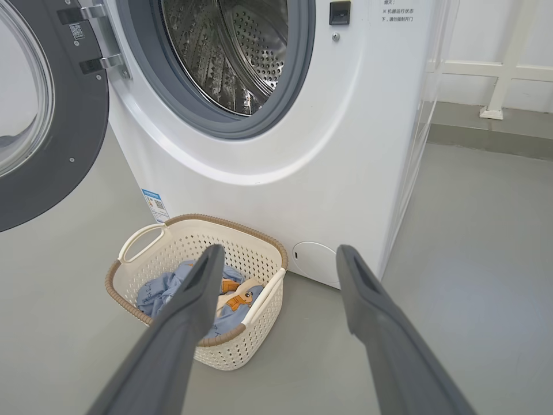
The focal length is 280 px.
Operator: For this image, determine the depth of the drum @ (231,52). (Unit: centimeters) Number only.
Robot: 63.3
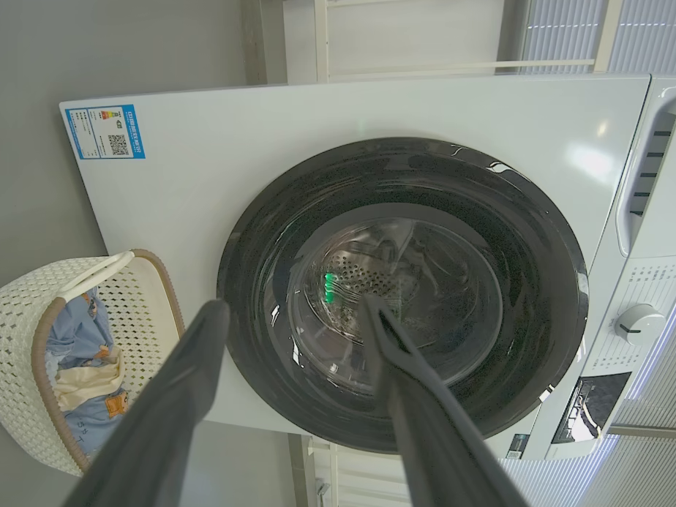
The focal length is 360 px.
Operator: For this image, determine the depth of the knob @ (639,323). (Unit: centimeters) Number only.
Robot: 45.4
